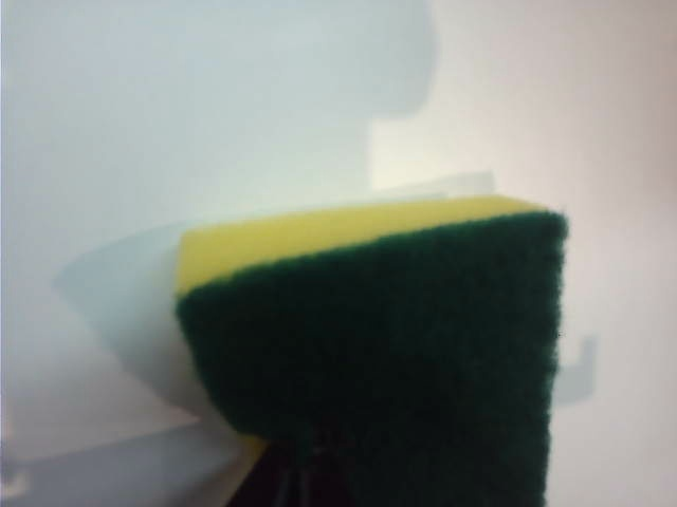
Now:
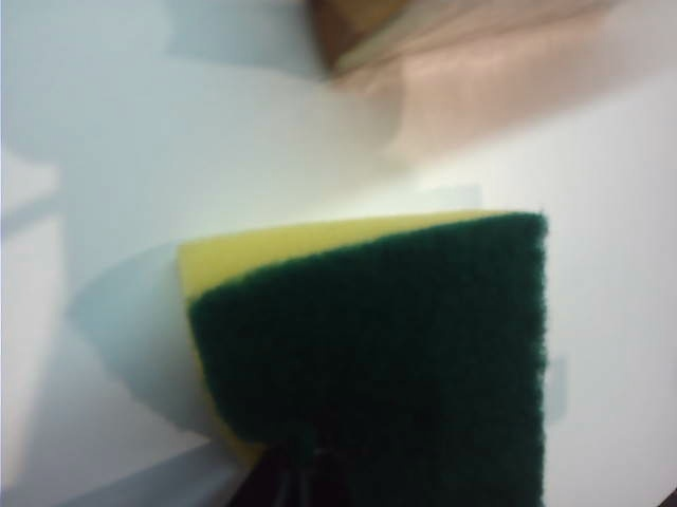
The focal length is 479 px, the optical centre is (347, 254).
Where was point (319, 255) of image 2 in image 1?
moved
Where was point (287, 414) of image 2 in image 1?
moved
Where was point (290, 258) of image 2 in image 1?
moved
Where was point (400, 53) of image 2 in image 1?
out of view
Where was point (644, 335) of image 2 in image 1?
out of view
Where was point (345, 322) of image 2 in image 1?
moved
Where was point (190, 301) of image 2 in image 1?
moved
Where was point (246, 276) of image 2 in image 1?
moved
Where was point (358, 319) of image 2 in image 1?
moved
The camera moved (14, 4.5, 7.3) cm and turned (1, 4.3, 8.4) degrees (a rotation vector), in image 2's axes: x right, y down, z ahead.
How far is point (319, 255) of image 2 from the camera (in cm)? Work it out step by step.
Match in image 1: it moved, so can't triangulate
Depth by eye ≈ 8.5 cm
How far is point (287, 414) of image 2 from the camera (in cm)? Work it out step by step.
Match in image 1: it moved, so can't triangulate
Depth by eye ≈ 8.5 cm
